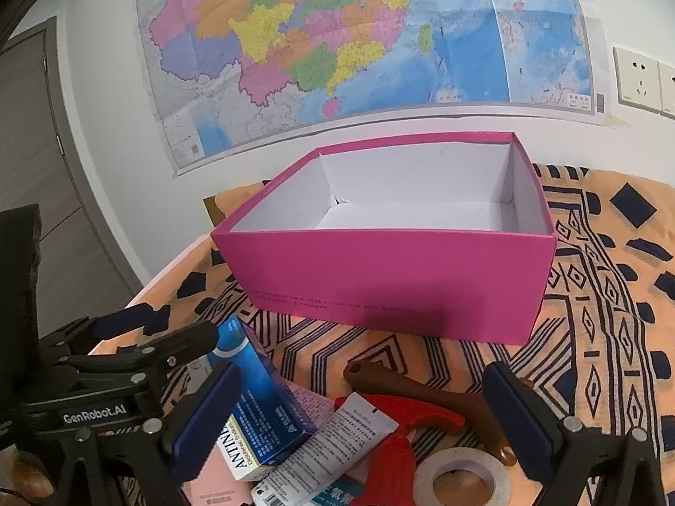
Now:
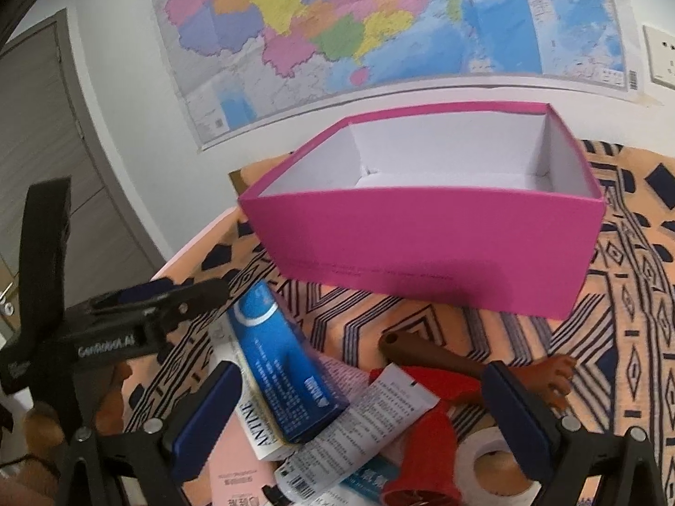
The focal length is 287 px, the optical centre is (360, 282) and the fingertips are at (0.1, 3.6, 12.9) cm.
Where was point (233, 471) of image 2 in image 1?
[213, 492]
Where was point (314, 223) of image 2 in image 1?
[283, 259]
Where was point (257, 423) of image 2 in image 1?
[233, 447]
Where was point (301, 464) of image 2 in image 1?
[274, 484]
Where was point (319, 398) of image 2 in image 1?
[288, 425]
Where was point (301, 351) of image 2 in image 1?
[271, 381]
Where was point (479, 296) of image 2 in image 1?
[440, 325]
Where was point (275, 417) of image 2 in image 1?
[249, 442]
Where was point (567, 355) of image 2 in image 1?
[525, 379]
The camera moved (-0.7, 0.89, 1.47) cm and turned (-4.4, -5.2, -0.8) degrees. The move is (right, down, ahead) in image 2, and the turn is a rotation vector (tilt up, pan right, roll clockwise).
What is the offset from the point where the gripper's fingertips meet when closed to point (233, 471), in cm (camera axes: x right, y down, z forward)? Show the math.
In image 1: (213, 492)
Lens distortion: too large to triangulate
Depth ≈ 14.0 cm
Right of the camera ≈ -8.0 cm
Down from the camera ≈ 12.0 cm
Offset = (right, down, depth) − fingertips = (-8.0, 12.0, 14.0) − (0.1, 3.6, 12.9) = (-8.1, 8.4, 1.1) cm
Is that point where the fingertips would close? no
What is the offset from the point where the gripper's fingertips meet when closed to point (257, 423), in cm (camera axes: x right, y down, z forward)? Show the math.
In image 1: (233, 447)
Lens distortion: too large to triangulate
Depth ≈ 14.3 cm
Right of the camera ≈ -5.9 cm
Down from the camera ≈ 8.1 cm
Offset = (right, down, depth) − fingertips = (-5.9, 8.1, 14.3) − (0.1, 3.6, 12.9) = (-6.0, 4.5, 1.4) cm
Is that point where the fingertips would close? no
